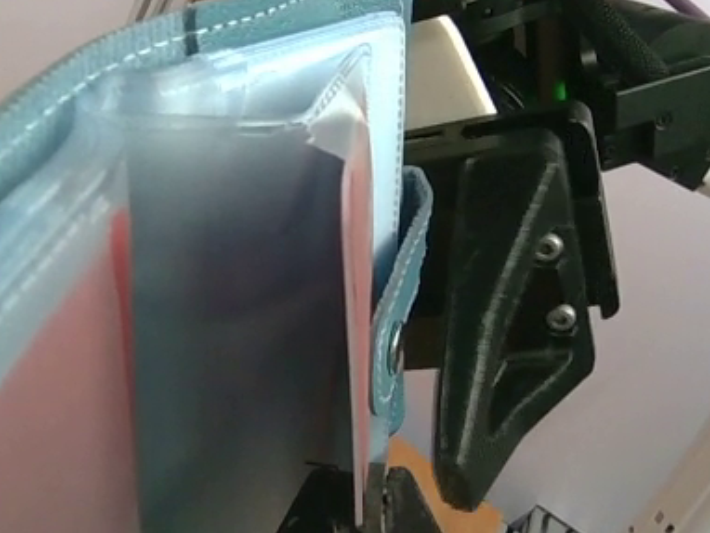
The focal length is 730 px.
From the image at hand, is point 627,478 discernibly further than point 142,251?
Yes

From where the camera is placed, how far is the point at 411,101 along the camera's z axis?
196 mm

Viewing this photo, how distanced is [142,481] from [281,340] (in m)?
0.03

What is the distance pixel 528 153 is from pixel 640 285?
2.171 feet

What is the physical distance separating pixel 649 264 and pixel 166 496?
749mm

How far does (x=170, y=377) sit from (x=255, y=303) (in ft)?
0.05

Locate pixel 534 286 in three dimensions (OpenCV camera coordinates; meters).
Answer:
(0.043, 0.005, 0.173)

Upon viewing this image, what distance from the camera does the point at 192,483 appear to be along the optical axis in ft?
0.34

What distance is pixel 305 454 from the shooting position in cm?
11.2

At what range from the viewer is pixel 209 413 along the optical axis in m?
0.10

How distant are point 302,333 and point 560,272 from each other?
0.09m

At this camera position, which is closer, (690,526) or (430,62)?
(430,62)

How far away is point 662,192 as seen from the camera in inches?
29.52

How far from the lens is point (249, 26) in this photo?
99 mm

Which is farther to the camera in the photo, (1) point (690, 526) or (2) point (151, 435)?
(1) point (690, 526)

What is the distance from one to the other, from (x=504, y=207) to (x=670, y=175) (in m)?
0.15

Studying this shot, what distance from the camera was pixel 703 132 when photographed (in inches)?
10.41

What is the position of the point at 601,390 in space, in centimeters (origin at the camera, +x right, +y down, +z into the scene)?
(27.4, 13.8, 81.2)

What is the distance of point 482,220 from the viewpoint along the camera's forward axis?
16.2cm

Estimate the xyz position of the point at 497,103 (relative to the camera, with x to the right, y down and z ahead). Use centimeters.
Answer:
(4.7, -5.4, 23.7)

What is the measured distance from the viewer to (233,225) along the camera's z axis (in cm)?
9.5

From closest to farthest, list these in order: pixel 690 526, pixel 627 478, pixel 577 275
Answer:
pixel 577 275
pixel 690 526
pixel 627 478

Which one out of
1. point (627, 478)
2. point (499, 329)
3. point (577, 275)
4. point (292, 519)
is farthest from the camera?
point (627, 478)
